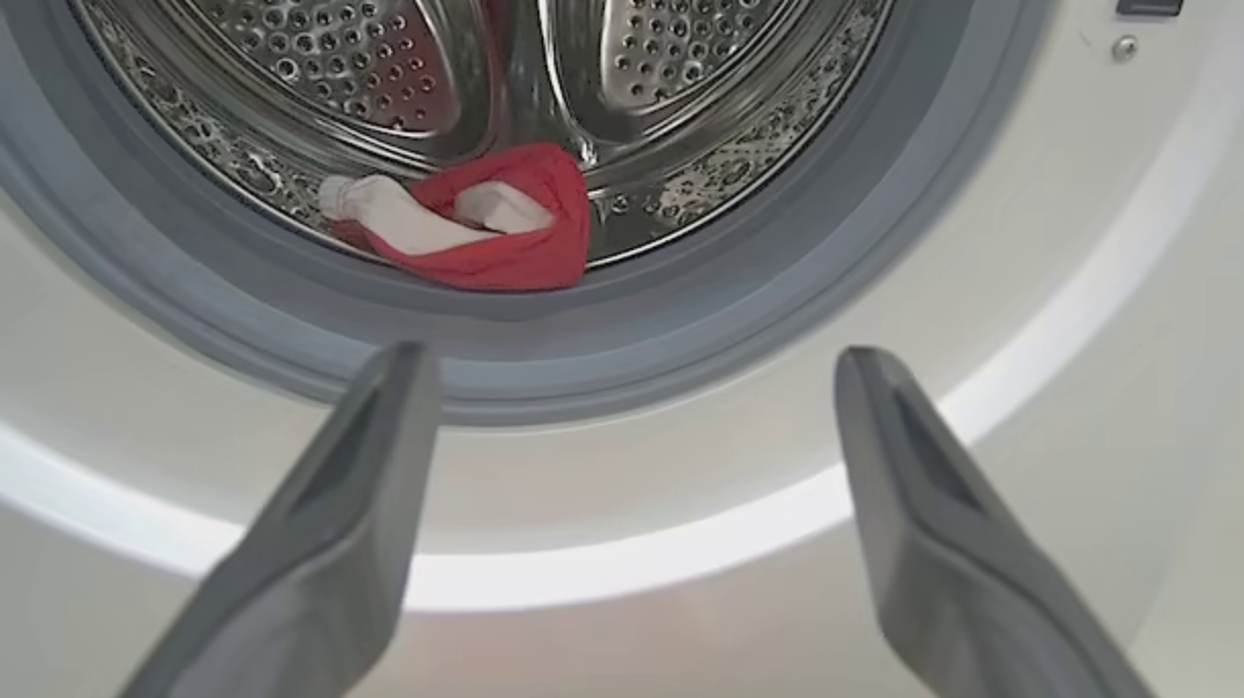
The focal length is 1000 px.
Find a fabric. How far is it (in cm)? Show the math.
Position in the image: (485, 226)
Edges: (368, 246), (589, 209)
Span in the image = sqrt((589 - 368)^2 + (246 - 209)^2) = 224 px
Physical span ≈ 8.4 cm
Depth = focal length * physical span / span in the image = 1000 * 8.4 / 224 = 37.5 cm
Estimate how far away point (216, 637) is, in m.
0.071
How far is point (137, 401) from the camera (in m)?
0.321
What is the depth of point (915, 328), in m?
0.354
